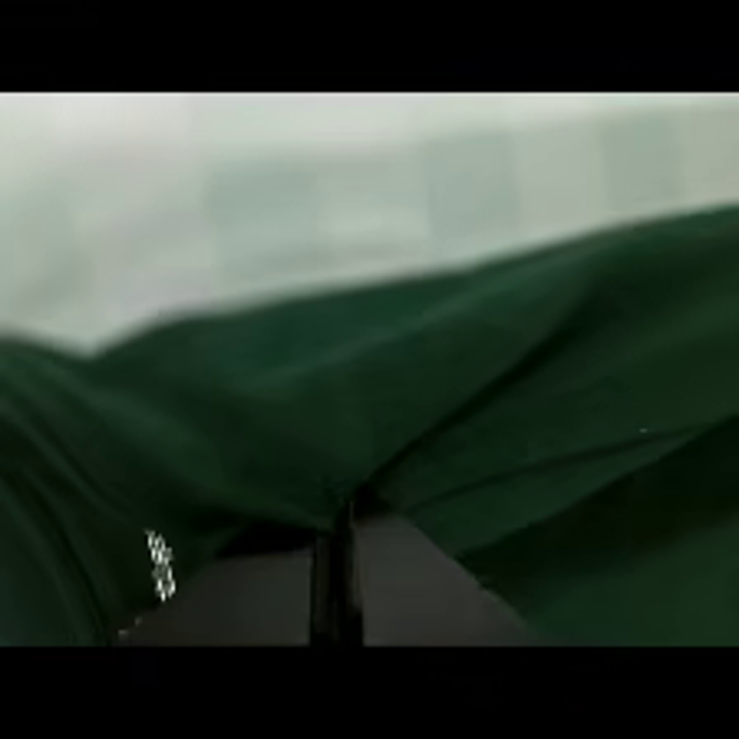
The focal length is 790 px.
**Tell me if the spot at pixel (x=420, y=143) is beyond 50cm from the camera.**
No.

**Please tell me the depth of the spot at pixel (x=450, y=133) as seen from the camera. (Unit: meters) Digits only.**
0.288

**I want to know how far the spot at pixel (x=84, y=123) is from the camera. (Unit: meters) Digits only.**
0.244

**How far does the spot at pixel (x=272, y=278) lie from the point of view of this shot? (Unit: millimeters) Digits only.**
262

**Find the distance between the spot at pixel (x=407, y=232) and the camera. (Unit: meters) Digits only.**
0.280

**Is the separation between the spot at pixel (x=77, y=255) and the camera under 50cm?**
Yes.

